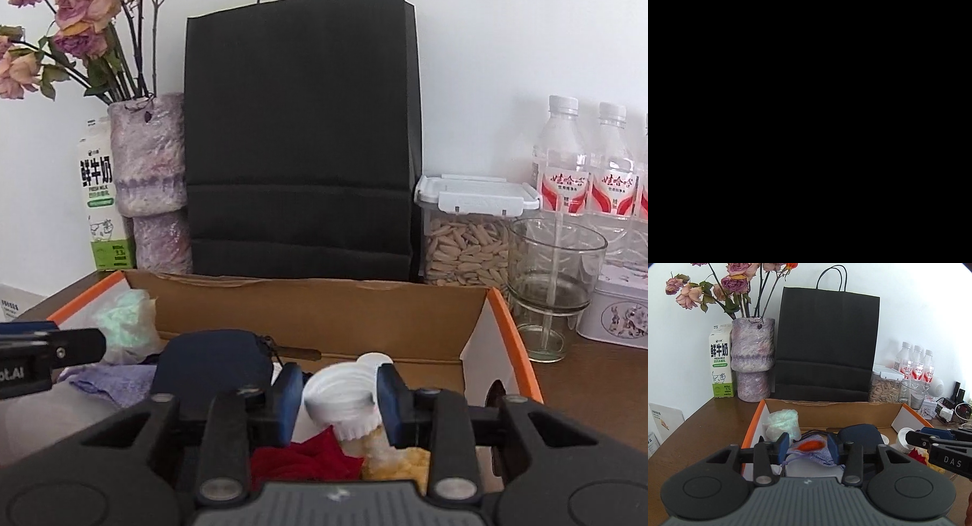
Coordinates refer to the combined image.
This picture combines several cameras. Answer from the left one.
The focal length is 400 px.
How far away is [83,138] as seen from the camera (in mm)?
501

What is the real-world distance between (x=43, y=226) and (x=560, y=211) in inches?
38.49

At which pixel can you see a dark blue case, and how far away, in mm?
(212, 365), 207 mm

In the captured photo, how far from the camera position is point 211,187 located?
432 millimetres

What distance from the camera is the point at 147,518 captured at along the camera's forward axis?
45 mm

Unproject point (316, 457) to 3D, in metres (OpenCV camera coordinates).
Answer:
(-0.004, 0.080, 0.151)

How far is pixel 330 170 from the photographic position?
1.249 ft

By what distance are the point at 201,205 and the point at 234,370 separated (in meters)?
0.285

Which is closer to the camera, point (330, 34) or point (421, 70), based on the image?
point (330, 34)

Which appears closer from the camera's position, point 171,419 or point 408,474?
point 171,419

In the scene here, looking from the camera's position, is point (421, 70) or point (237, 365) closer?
point (237, 365)

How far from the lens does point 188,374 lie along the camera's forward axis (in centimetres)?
20.5

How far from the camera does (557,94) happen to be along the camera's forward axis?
37.1 centimetres

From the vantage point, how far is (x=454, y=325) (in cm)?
29.9

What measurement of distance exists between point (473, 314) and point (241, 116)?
30.0cm

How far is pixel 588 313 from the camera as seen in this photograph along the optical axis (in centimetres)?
31.8

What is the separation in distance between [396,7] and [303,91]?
0.398ft

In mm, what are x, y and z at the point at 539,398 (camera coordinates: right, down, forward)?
(96, 60, 152)

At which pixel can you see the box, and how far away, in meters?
(328, 304), 0.316 meters
